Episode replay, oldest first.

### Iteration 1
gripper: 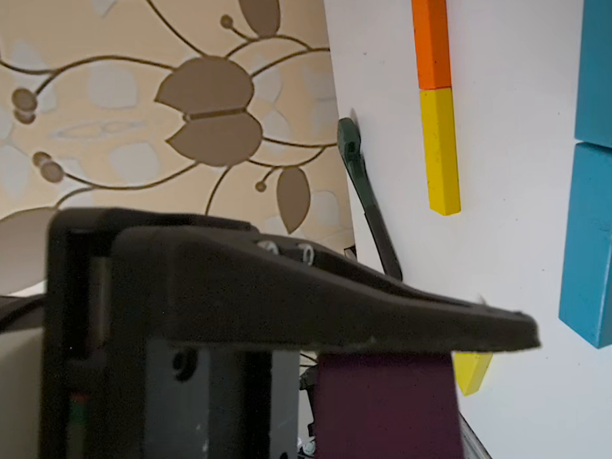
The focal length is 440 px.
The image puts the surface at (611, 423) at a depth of 19.8 cm.
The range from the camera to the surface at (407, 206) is 40.8 cm.
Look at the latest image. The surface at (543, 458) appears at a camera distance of 26.5 cm.

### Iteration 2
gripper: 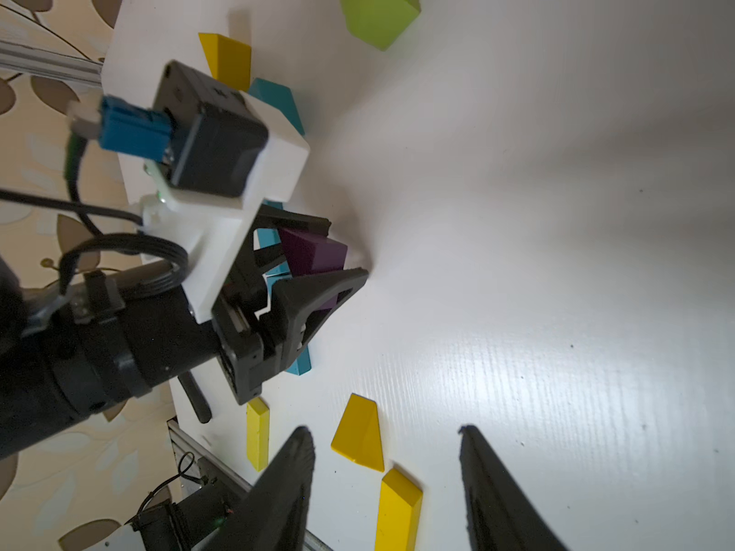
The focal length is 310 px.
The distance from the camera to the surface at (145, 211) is 14.3 cm.

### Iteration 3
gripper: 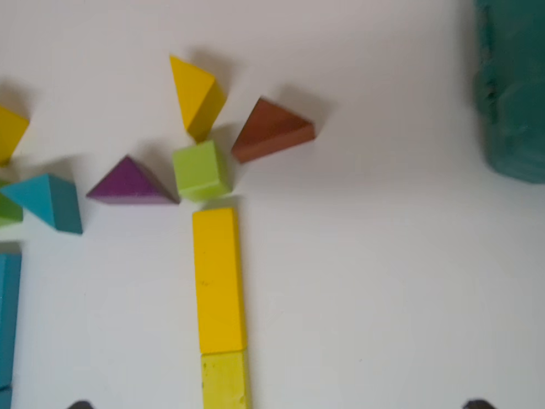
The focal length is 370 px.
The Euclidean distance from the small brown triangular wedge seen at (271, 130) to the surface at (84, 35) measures 19.7 cm.
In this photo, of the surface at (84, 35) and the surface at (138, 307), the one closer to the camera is the surface at (138, 307).
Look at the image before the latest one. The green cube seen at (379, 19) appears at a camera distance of 16.6 cm.
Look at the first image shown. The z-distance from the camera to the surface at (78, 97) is 65.9 cm.
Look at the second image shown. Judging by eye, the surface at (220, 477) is 52.3 cm from the camera.
